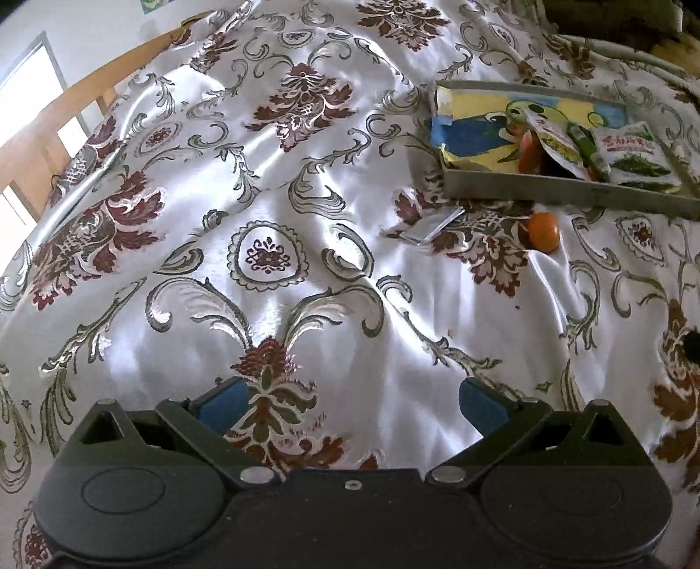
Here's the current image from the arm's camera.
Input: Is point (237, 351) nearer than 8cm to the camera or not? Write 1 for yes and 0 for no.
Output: 0
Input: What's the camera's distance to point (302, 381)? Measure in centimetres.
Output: About 19.9cm from the camera.
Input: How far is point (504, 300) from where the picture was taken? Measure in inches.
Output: Its depth is about 9.2in.
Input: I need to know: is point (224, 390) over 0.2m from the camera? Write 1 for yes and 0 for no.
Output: 0
